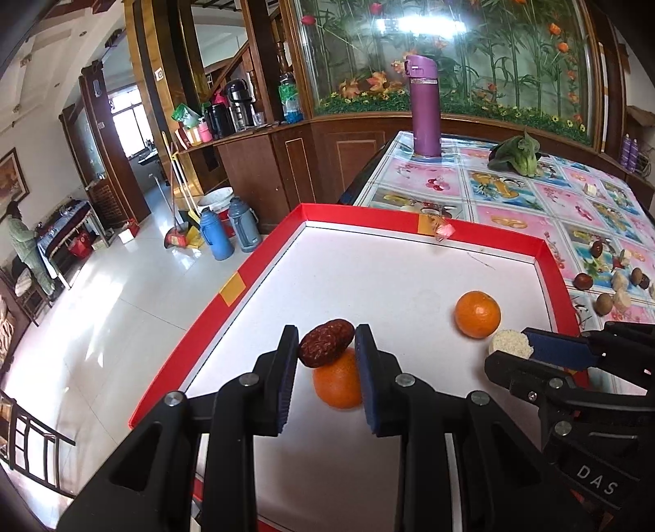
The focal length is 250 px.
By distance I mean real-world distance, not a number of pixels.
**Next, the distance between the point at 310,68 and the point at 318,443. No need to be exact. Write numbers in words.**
One thousand five hundred eighty-one millimetres.

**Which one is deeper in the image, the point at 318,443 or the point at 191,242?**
The point at 191,242.

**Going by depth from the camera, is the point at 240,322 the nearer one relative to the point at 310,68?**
Yes.

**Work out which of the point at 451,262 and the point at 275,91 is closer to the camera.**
The point at 451,262.

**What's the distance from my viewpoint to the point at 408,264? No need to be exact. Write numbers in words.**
Two hundred fourteen millimetres.

